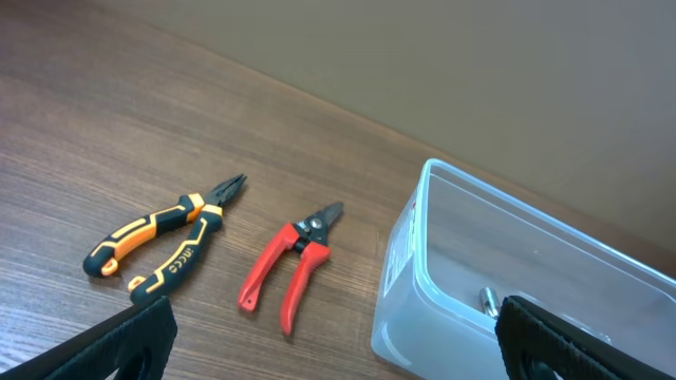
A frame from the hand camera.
required lateral move for the container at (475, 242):
Right.
the container depth from viewpoint:
36.7cm.
forward distance from the gripper tips along the gripper's axis to the pliers at (198, 209):
18.2cm.
the pliers at (198, 209) L/R of the jaws:
Left.
